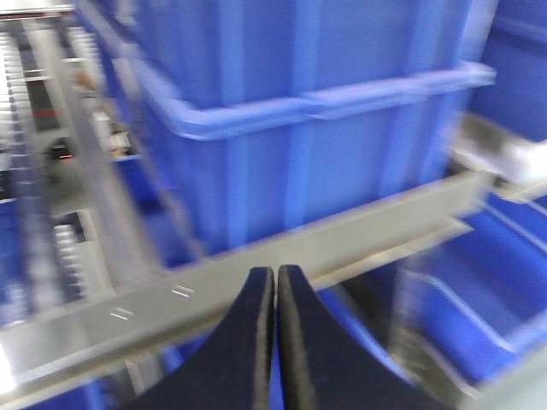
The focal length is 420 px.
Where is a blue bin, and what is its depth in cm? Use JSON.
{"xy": [257, 170], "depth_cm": 41.6}
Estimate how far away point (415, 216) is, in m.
0.572
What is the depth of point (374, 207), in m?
0.528
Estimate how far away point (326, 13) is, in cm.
37.4
